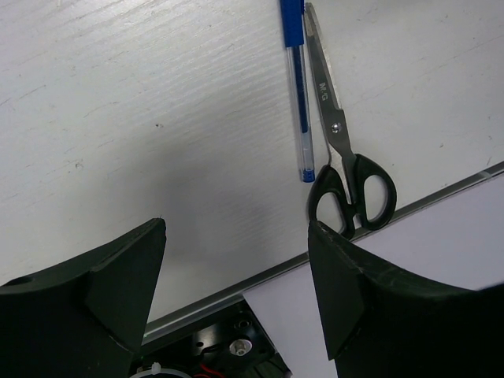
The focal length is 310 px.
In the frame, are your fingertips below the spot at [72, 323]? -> no
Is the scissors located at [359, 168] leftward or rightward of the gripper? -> right
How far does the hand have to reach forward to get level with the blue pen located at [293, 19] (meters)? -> 0.090
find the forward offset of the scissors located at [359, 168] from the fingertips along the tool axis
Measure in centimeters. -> 6.2
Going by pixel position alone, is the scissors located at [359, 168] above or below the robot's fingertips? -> above
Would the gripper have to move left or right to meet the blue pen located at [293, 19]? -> right
